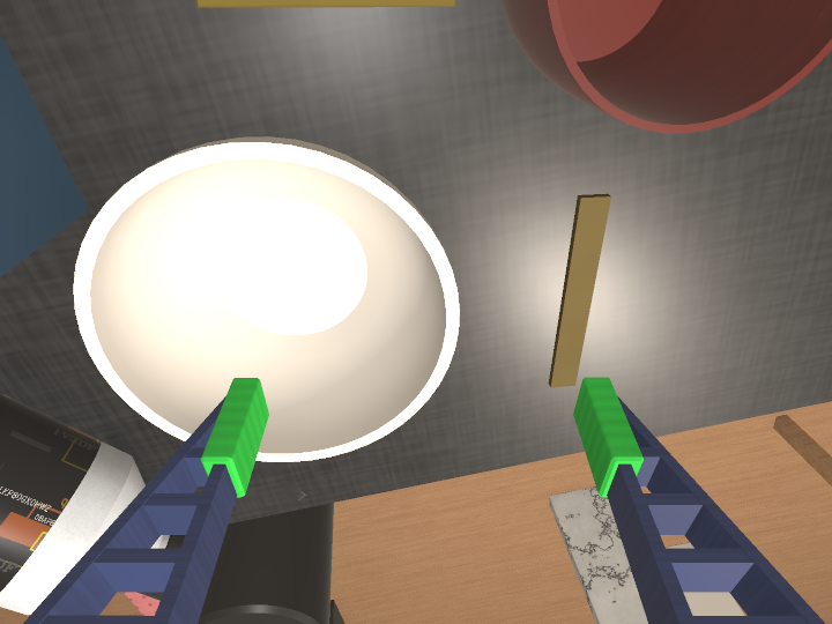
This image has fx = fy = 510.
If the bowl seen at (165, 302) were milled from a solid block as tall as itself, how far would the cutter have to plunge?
43 mm
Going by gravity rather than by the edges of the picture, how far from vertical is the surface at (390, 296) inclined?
46°
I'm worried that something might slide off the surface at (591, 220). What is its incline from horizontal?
0°
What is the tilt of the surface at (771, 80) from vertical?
0°
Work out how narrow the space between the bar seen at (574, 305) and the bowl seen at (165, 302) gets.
64 mm
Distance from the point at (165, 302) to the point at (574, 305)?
167 mm
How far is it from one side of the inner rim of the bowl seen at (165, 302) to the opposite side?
110 mm
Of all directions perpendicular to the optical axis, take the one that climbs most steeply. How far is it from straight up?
59°
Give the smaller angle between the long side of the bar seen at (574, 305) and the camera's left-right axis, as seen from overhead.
89°
